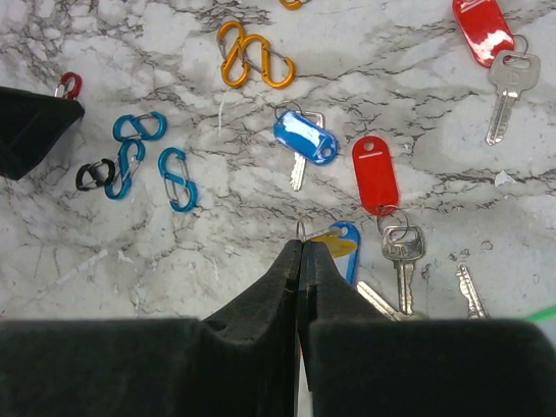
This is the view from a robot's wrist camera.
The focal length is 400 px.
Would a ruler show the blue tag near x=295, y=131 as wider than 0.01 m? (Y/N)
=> Y
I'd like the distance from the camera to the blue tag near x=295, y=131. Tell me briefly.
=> Roughly 0.261 m from the viewpoint.
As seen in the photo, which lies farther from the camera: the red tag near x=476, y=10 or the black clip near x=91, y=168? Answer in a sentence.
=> The black clip lies farther out.
